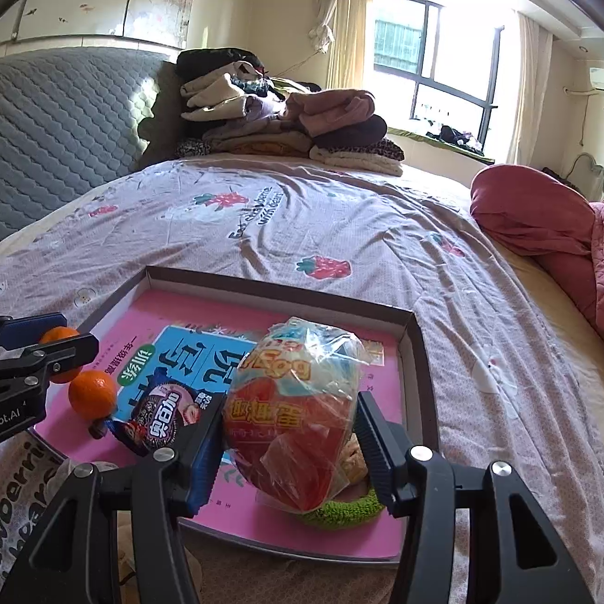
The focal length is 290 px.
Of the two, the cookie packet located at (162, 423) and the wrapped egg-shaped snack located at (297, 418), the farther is the cookie packet.
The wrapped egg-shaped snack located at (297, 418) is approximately 4.4 cm in width.
